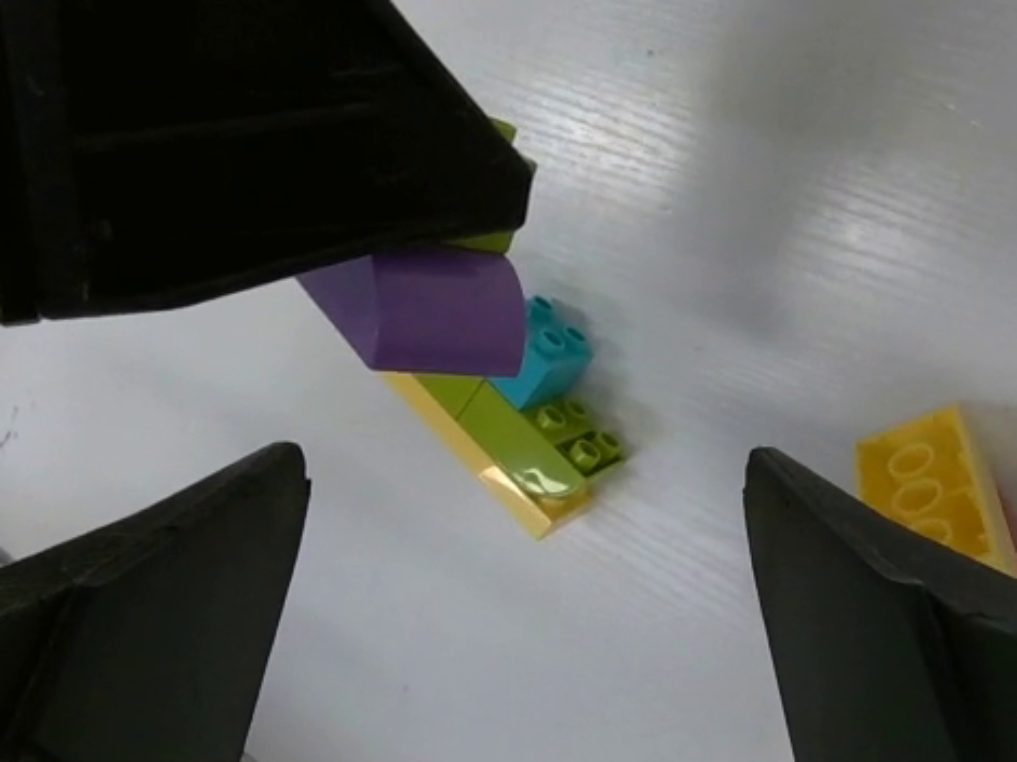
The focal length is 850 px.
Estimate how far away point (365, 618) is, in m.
0.354
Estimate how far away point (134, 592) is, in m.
0.090
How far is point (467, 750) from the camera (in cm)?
33.6
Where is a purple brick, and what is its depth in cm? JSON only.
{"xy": [428, 309], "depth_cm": 14.6}
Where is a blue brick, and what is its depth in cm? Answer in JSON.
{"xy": [558, 357], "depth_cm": 27.3}
